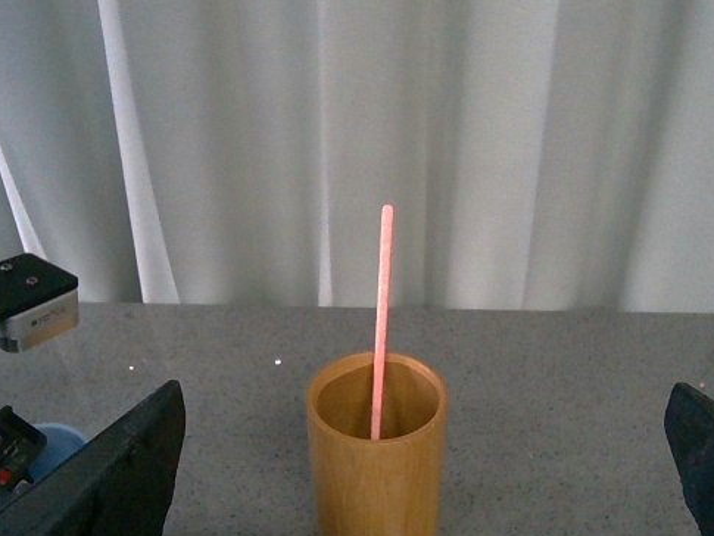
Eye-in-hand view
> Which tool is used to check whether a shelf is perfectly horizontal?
A spirit level
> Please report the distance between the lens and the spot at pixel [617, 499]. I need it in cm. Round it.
42
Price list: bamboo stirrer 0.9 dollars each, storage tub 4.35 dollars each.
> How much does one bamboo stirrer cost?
0.9 dollars
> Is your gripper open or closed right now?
My gripper is open, with its two dark fingers spread wide apart.
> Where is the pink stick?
In the wooden cup
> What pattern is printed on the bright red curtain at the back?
The curtain at the back is plain pale grey, not bright red, and has no printed pattern.
